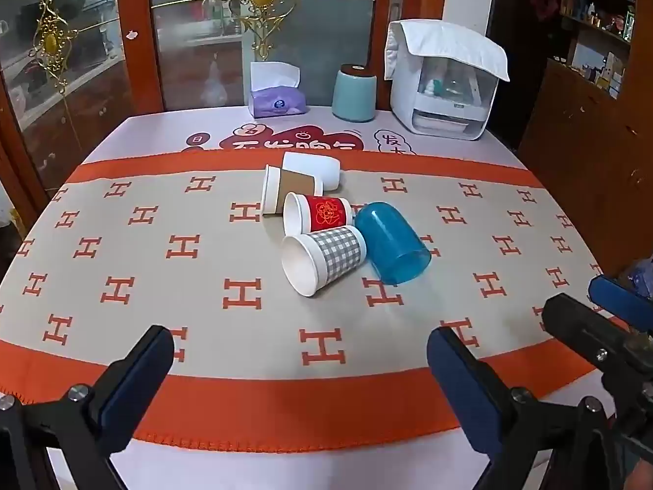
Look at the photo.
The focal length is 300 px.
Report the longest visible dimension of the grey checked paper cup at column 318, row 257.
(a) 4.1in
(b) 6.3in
(a)
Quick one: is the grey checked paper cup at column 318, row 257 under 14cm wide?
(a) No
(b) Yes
(b)
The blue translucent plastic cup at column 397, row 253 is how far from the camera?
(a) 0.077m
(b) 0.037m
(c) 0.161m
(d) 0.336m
(d)
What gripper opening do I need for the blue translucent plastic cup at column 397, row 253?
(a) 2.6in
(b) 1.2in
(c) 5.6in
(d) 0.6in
(a)
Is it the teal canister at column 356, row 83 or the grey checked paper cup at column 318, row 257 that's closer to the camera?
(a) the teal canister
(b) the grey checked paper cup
(b)
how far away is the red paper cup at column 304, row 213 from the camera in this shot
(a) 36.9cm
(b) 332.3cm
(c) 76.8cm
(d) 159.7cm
(a)
